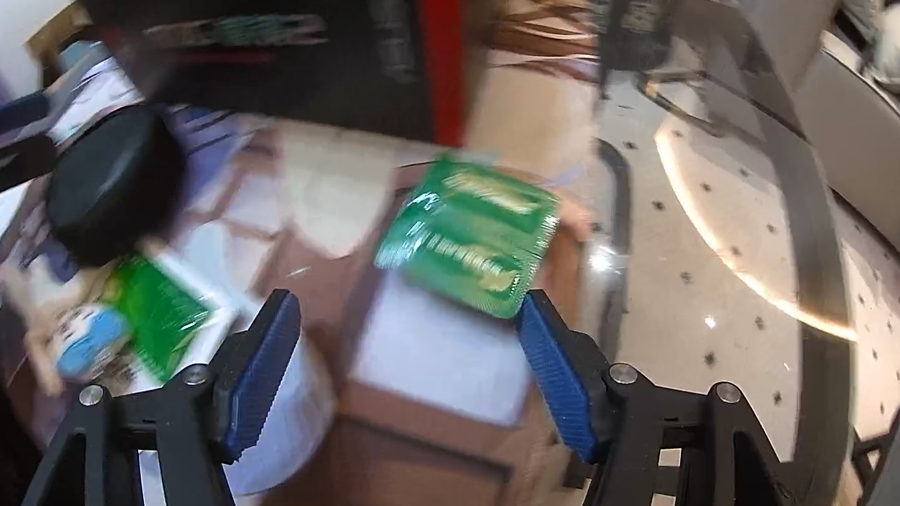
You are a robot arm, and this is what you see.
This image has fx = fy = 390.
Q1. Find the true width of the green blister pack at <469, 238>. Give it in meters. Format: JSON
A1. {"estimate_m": 0.052}

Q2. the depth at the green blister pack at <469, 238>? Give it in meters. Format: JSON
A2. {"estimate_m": 0.128}

